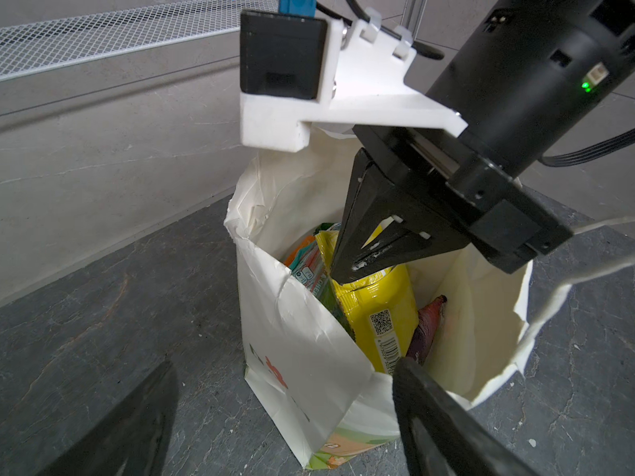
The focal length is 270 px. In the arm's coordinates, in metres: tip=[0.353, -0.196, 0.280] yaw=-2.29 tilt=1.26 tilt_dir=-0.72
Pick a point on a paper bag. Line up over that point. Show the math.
Paper bag: pixel (322, 392)
Going straight down, the gripper lands at: (287, 468)
Error right in the image ≈ 0.020 m
Error up in the image ≈ 0.014 m
Image right, in the arm's axes = (cos(yaw), sin(yaw)) = (cos(-2.29), sin(-2.29)) = (-0.659, -0.752)
Image up, in the arm's axes = (-sin(yaw), cos(yaw)) = (0.752, -0.659)
Move = error right × image right + error up × image up = 0.020 × (-0.659, -0.752) + 0.014 × (0.752, -0.659) = (-0.003, -0.024) m
Goal = tip + move = (0.353, -0.196) + (-0.003, -0.024) = (0.350, -0.220) m
Length of the move = √((-0.003)² + (-0.024)²) = 0.024 m
Lined up already (within 0.02 m)? 0.024 ≥ 0.02, so no
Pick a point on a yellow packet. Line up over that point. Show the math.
Yellow packet: pixel (377, 301)
Going straight down, the gripper lands at: (287, 468)
Error right in the image ≈ 0.071 m
Error up in the image ≈ 0.077 m
Image right, in the arm's axes = (cos(yaw), sin(yaw)) = (cos(-2.29), sin(-2.29)) = (-0.659, -0.752)
Image up, in the arm's axes = (-sin(yaw), cos(yaw)) = (0.752, -0.659)
Move = error right × image right + error up × image up = 0.071 × (-0.659, -0.752) + 0.077 × (0.752, -0.659) = (0.011, -0.104) m
Goal = tip + move = (0.353, -0.196) + (0.011, -0.104) = (0.364, -0.300) m
Length of the move = √(0.011² + (-0.104)²) = 0.105 m
Lined up already (within 0.02 m)? 0.105 ≥ 0.02, so no
